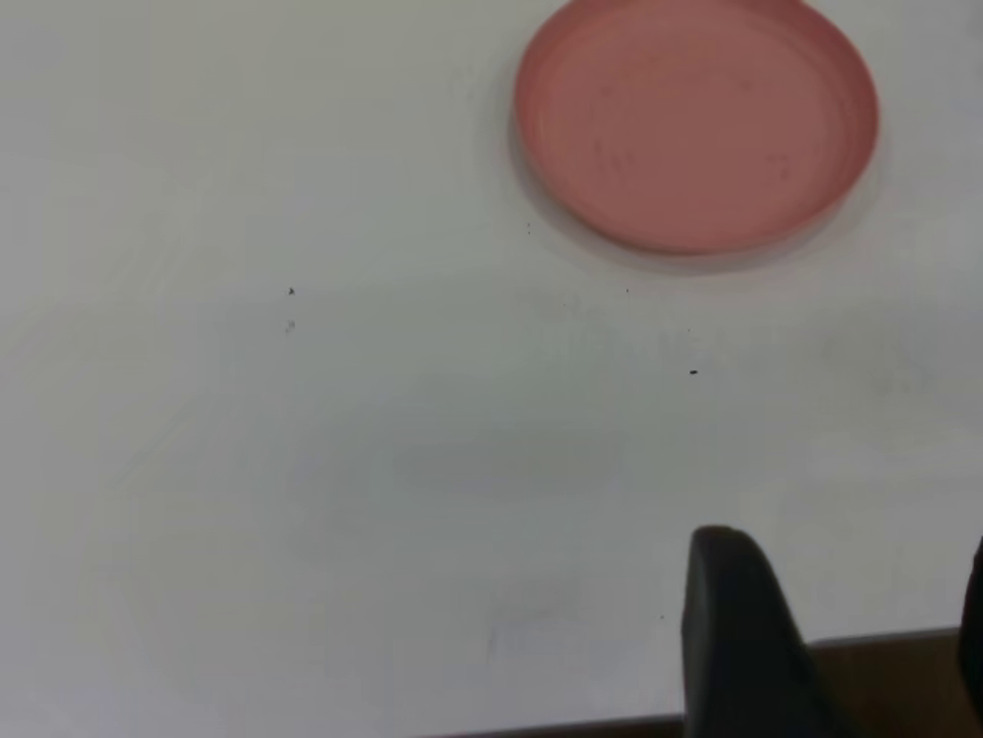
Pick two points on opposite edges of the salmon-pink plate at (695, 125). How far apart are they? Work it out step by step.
Real size ≈ 19.8 cm
Edge pixels: (516, 127), (879, 127)
Size in the image = 879 - 516 = 363 px
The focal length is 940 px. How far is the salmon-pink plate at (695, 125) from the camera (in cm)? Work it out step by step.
Distance = focal length · real size / size in the image = 940 · 19.8 / 363 = 51.3 cm
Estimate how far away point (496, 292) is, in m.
0.49
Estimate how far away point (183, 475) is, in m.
0.45
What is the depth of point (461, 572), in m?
0.43
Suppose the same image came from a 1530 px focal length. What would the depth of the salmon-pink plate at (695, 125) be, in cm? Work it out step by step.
Distance = focal length · real size / size in the image = 1530 · 19.8 / 363 = 83.5 cm
